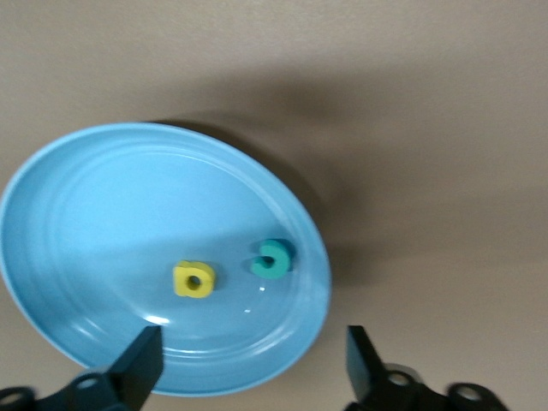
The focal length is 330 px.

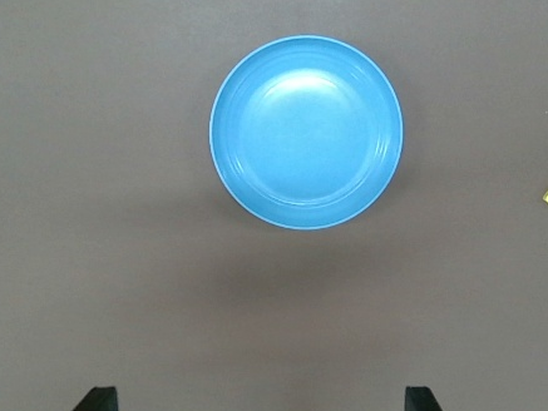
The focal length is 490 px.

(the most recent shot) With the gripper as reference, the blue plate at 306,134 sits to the right.
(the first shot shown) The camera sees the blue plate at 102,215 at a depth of 20.2 centimeters.
